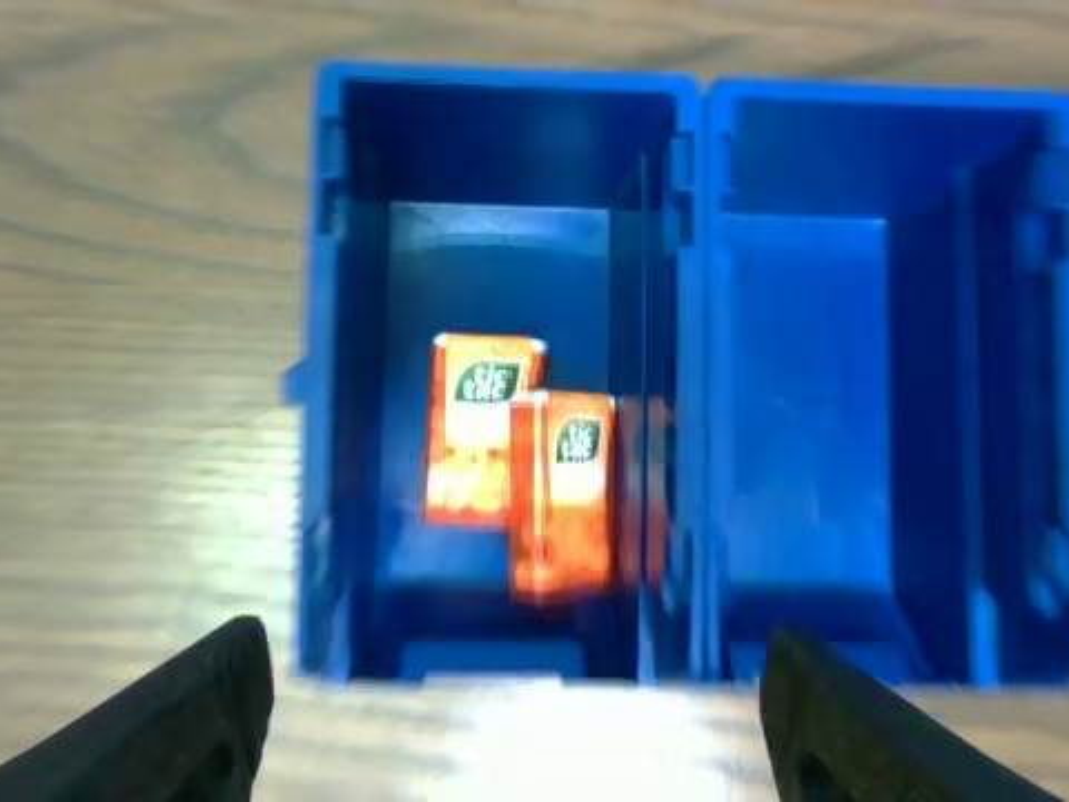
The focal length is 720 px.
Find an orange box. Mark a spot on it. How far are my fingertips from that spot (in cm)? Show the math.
Where the fingertips would meet: at (503, 670), depth ≈ 9.6 cm
Orange box: at (488, 366), depth ≈ 23.0 cm
Forward = object depth - fingertip depth = 23.0 - 9.6 = 13.4 cm
Right of the fingertips ≈ -0.4 cm
Down from the fingertips ≈ -4.7 cm
Straight-line distance = √(forward² + right² + down²) = √(13.4² + (-0.4)² + (-4.7)²) = 14.2 cm
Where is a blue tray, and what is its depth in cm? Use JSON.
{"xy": [889, 208], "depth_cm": 25.5}
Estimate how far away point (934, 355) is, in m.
0.234
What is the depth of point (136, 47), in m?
0.263
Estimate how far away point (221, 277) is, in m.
0.258
